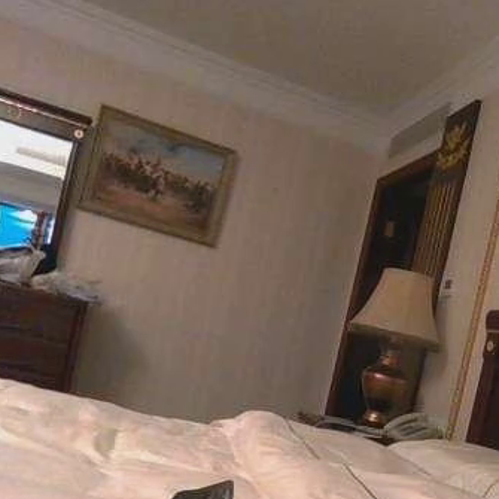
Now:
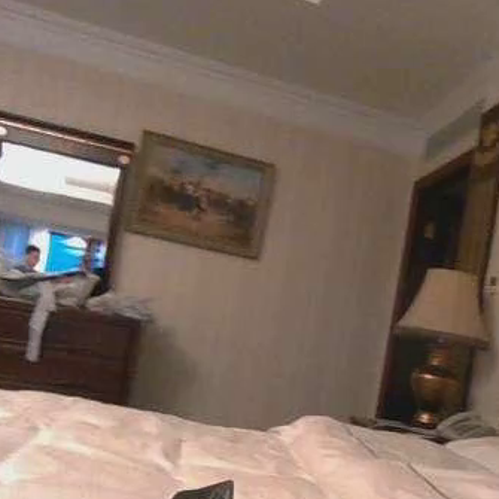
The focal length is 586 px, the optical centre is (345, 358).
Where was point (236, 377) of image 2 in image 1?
[185, 365]
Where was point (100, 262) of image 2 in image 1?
[48, 239]
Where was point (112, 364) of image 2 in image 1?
[55, 345]
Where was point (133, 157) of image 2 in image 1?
[88, 131]
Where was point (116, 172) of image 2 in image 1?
[70, 145]
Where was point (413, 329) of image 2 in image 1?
[367, 328]
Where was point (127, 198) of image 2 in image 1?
[80, 174]
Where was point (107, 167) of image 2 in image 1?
[60, 140]
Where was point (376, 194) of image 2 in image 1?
[338, 189]
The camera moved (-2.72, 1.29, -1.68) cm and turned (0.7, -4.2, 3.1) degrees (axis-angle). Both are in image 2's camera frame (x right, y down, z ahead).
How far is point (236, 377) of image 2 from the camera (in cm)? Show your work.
In image 1: (185, 365)
Lens distortion: small
With the camera's turn undone = (185, 365) rotated by (-0.7, 4.2, -3.1) degrees = (231, 379)
Shift in x = 231 − 236 = -5 px, too small to triangulate
Depth by eye ≈ 376.1 cm
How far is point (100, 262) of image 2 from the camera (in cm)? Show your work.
In image 1: (48, 239)
Lens distortion: small
With the camera's turn undone = (48, 239) rotated by (-0.7, 4.2, -3.1) degrees = (95, 265)
Shift in x = 95 − 100 = -5 px, too small to triangulate
Depth by eye ≈ 343.7 cm
